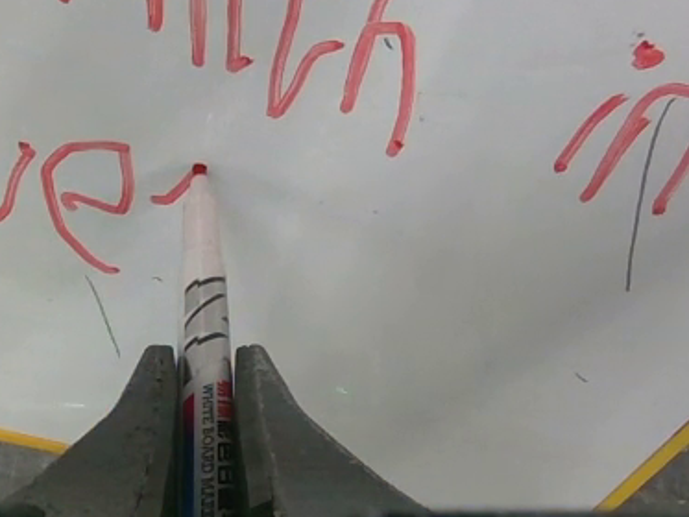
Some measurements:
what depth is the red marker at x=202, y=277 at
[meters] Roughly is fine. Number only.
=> 0.15
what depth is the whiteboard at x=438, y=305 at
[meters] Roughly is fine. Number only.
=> 0.22
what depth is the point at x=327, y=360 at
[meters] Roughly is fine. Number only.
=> 0.23
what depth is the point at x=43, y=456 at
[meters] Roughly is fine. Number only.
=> 0.28
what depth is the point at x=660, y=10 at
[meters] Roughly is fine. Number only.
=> 0.17
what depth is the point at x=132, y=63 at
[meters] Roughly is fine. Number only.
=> 0.17
